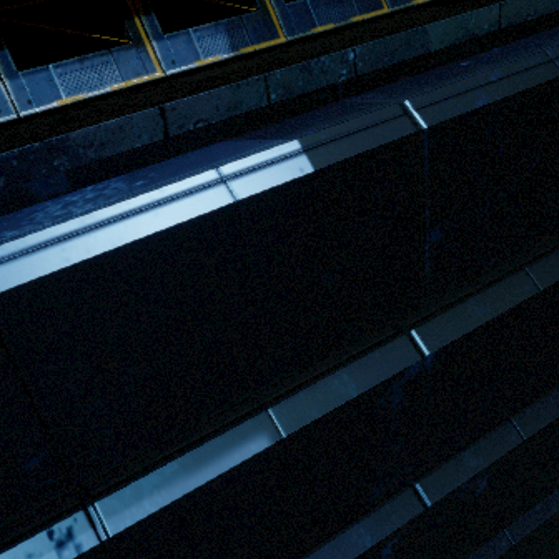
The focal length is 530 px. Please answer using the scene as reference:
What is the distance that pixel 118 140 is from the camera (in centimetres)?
178

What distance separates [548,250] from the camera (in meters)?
2.89

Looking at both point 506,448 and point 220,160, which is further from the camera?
point 506,448

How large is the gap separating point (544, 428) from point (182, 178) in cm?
269

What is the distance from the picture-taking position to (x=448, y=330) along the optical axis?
2.46m

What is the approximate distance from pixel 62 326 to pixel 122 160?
26.4 inches

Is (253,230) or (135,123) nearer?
(253,230)

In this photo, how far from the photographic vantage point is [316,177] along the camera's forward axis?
1.76 meters

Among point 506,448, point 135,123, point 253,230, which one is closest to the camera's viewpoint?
point 253,230

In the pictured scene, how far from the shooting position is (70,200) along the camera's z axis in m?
1.63

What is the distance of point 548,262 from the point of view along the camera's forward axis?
111 inches

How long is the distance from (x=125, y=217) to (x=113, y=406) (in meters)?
0.57

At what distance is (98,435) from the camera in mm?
1546

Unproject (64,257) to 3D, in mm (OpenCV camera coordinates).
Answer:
(-579, -57, 1371)

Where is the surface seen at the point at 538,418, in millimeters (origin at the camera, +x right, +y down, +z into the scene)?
(1465, 821, 3217)

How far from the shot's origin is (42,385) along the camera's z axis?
140cm

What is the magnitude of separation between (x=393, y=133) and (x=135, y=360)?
1.14 m

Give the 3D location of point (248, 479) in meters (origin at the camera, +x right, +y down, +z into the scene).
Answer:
(-0.12, 0.77, 1.97)

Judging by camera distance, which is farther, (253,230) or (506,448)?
(506,448)

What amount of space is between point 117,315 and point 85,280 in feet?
0.47

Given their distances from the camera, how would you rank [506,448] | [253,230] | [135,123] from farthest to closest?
[506,448] > [135,123] > [253,230]

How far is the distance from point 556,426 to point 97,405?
112 inches

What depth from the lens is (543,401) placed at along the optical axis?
3278 millimetres
